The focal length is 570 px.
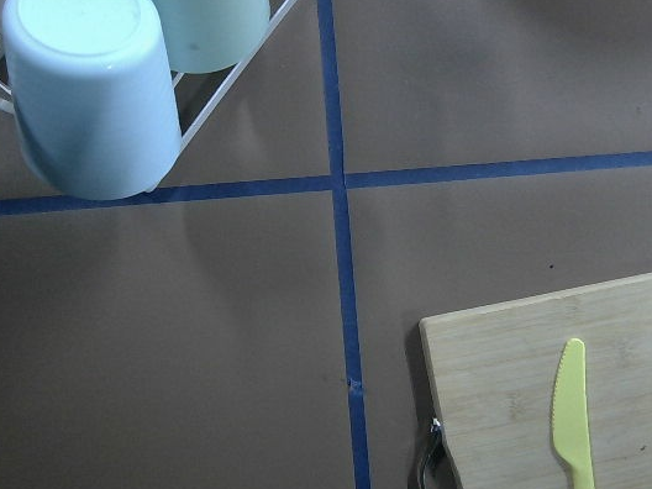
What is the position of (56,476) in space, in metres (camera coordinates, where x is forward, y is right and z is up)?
(0.374, -0.173, -0.148)

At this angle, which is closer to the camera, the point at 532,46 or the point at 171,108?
the point at 171,108

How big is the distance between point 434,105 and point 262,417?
23.5 centimetres

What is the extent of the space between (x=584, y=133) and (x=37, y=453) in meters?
0.416

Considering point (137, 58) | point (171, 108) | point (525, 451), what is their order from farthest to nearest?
point (525, 451)
point (171, 108)
point (137, 58)

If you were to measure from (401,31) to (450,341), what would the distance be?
20.8cm

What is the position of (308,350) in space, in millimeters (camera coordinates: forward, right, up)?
(378, -12, -69)

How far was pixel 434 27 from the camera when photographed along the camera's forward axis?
0.381 metres

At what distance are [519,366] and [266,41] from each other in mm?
270

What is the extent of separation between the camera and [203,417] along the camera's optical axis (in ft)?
1.236

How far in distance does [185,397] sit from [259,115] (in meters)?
0.190

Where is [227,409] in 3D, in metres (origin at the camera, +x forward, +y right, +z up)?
(0.377, -0.064, -0.107)

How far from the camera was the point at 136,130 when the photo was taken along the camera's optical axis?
0.827ft

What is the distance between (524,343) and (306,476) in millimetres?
165

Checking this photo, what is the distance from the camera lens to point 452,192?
381 mm

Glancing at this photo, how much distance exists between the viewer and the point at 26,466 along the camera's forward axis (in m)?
0.374

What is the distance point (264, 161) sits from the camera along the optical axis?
0.379 meters

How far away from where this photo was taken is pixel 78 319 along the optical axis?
0.376m

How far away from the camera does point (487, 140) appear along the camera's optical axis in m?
0.382

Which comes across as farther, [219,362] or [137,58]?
[219,362]

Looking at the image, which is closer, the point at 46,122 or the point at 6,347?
the point at 46,122

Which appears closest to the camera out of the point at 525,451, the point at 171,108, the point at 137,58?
the point at 137,58

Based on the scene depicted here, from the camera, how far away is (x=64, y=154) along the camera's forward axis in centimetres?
25.4
